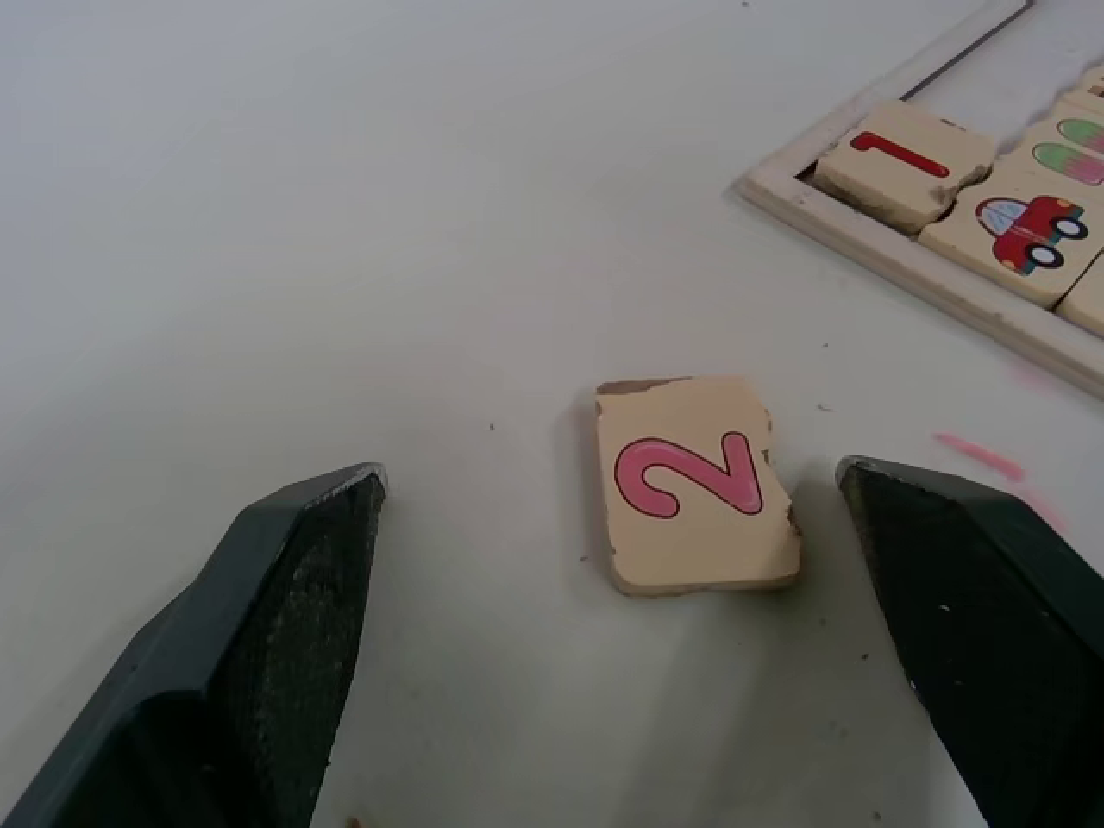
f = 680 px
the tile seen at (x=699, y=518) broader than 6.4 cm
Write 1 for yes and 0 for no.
0
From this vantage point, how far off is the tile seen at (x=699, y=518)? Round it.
10 cm
